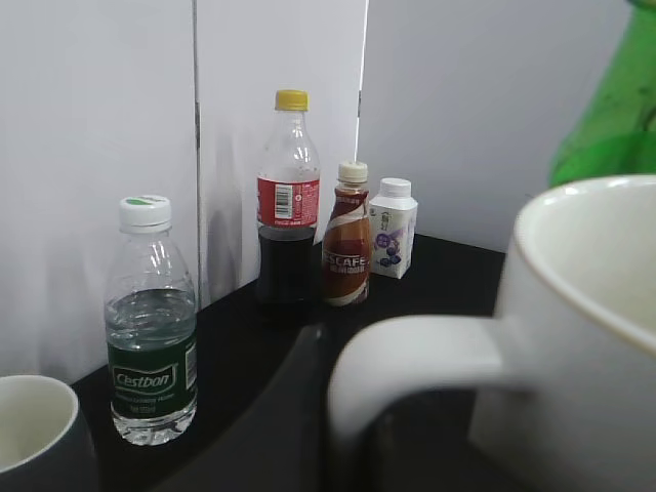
How wide is the coffee bottle @ 347,241, for grasping purposes? (Unit: centimetres)
Approx. 5.1 cm.
Quick one: depth of the small carton @ 392,229? (Unit: centimetres)
Approx. 66.0 cm.
Of the coffee bottle @ 347,241 and the dark cola bottle @ 288,205, which is a longer way from the camera?
The coffee bottle.
How long is the coffee bottle @ 347,241 please? (Unit: centimetres)
Approx. 16.2 cm.
